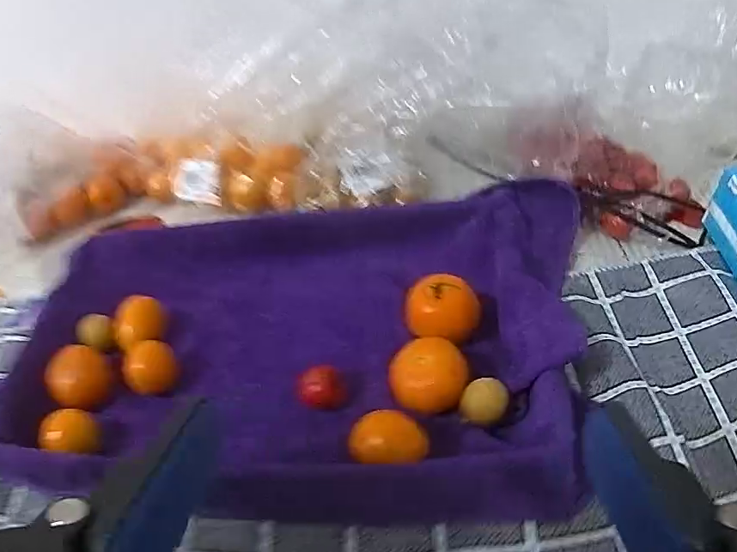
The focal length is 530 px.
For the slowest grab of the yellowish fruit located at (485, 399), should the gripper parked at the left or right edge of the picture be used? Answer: Left.
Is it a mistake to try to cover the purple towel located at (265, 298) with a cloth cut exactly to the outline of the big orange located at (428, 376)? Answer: Yes.
